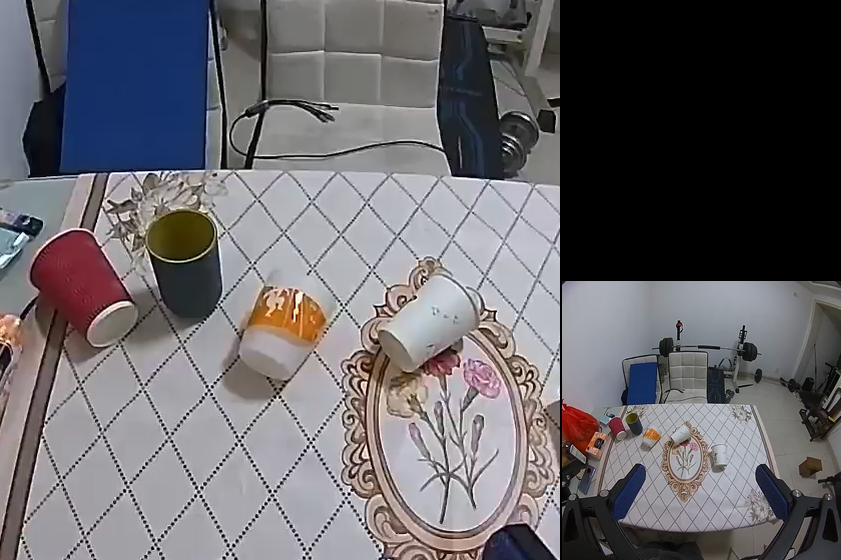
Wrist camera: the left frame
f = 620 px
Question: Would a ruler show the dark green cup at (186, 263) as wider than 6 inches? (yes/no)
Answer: No

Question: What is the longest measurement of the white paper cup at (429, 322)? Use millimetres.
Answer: ~101 millimetres

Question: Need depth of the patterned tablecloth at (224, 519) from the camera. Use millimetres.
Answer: ~535 millimetres

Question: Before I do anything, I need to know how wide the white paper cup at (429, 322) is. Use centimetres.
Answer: ~5.9 centimetres

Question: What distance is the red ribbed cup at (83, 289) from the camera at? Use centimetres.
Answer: ~60.3 centimetres

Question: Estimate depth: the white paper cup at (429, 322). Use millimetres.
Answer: ~562 millimetres

